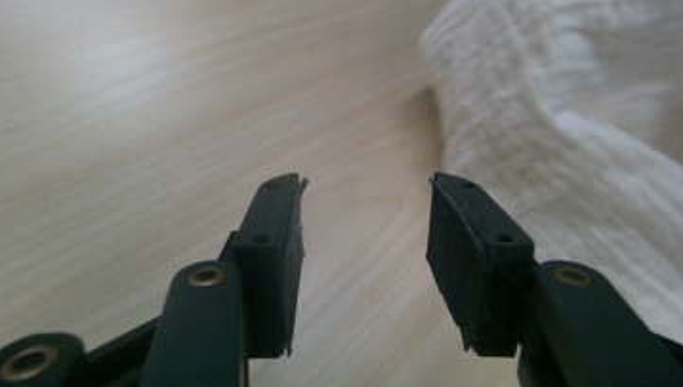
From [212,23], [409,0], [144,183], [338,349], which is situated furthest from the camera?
[409,0]

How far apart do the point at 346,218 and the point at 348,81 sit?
0.10 metres

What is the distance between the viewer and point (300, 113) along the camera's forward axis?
0.700 feet

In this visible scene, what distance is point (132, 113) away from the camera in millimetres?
188

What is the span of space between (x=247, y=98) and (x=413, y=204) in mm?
100

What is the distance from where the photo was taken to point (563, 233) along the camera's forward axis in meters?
0.20

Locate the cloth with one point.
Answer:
(580,115)

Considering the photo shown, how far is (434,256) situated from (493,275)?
3.1 cm

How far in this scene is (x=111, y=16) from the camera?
0.740 ft

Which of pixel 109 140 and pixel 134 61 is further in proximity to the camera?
pixel 134 61

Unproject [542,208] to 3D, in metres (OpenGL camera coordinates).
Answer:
(0.094, -0.007, -0.197)

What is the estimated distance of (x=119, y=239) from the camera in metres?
0.15

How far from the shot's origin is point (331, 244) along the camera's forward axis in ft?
0.56

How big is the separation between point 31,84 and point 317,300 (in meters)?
0.17

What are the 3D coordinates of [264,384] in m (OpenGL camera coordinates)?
(-0.025, -0.062, -0.135)

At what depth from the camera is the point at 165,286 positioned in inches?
5.75

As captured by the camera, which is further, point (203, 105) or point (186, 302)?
point (203, 105)

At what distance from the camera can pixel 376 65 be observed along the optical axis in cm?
25.3
